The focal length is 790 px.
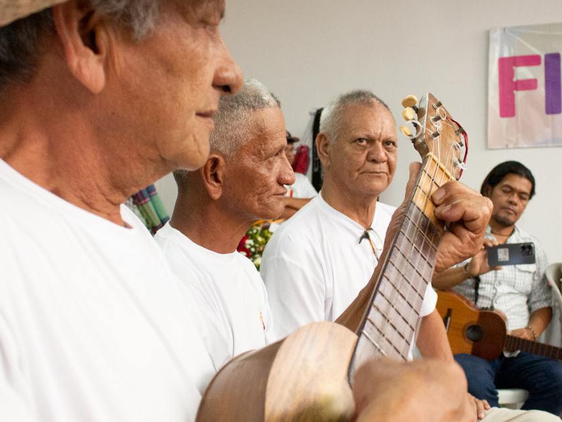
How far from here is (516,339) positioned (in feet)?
12.5

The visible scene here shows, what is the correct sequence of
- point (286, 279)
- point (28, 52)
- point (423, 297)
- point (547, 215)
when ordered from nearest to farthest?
point (28, 52)
point (423, 297)
point (286, 279)
point (547, 215)

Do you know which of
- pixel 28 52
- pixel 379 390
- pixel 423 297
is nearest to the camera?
pixel 379 390

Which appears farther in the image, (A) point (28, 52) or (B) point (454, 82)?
(B) point (454, 82)

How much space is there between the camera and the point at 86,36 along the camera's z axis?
902 mm

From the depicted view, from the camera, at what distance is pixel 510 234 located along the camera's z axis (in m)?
4.45

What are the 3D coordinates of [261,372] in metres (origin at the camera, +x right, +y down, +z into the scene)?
(-0.02, 0.18, 0.88)

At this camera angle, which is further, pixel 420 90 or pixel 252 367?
pixel 420 90

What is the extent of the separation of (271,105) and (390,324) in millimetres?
1006

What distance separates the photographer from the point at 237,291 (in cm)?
175

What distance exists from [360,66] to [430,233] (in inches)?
176

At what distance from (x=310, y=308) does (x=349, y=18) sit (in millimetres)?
4027

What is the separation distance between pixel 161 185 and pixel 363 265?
160 inches

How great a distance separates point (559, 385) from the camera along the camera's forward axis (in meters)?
3.78

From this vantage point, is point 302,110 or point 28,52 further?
point 302,110

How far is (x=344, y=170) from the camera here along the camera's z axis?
267cm

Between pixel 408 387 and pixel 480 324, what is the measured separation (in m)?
3.24

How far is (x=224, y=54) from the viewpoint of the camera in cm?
101

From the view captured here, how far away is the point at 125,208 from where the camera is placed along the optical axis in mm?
1098

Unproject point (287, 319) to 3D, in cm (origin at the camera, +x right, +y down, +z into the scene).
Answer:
(2, 31, 226)

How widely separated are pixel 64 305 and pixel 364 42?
529 centimetres

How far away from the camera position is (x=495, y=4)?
220 inches

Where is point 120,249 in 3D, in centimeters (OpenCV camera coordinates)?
(-19, 5, 96)
